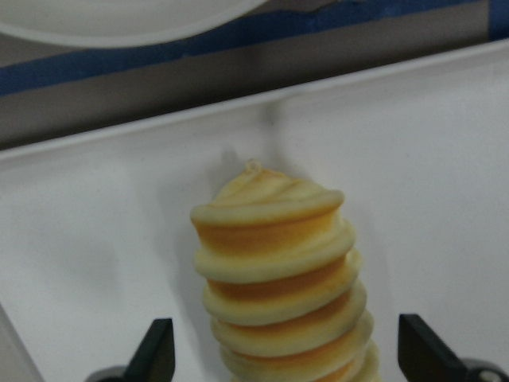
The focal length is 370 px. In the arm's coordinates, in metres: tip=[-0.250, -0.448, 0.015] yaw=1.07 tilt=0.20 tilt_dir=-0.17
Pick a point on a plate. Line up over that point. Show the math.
Plate: pixel (73, 23)
Going straight down, the gripper lands at: (283, 324)
Offset right in the image ≈ -0.066 m
Offset up in the image ≈ 0.120 m
Image right, in the arm's axes = (cos(yaw), sin(yaw)) = (cos(1.07), sin(1.07)) = (0.480, 0.877)
Image up, in the arm's axes = (-sin(yaw), cos(yaw)) = (-0.877, 0.480)
Move = offset right · image right + offset up · image up = -0.066 · (0.480, 0.877) + 0.120 · (-0.877, 0.480) = (-0.137, 0.000) m
Goal = tip + move = (-0.250, -0.448) + (-0.137, 0.000) = (-0.387, -0.448) m
Length of the move = √((-0.137)² + 0.000²) = 0.137 m
Lined up before moving (within 0.02 m)? 0.137 ≥ 0.02, so no
